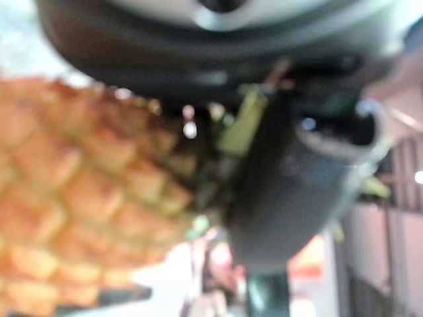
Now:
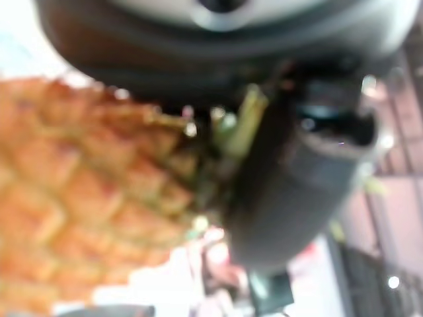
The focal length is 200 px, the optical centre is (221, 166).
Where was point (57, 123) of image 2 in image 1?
moved
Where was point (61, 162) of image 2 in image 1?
moved
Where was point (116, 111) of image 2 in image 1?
moved
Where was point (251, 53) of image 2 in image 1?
on the gripper
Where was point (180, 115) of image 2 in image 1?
moved
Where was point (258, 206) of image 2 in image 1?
on the gripper
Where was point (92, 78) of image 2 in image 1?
on the gripper
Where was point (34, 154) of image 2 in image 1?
moved
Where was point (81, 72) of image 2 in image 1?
on the gripper
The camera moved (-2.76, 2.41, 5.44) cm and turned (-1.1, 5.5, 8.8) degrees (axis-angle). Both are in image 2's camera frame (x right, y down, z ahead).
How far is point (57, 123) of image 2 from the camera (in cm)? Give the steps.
In image 1: it moved, so can't triangulate
Depth ~ 8.5 cm
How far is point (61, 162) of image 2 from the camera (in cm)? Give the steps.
In image 1: it moved, so can't triangulate
Depth ~ 8.4 cm
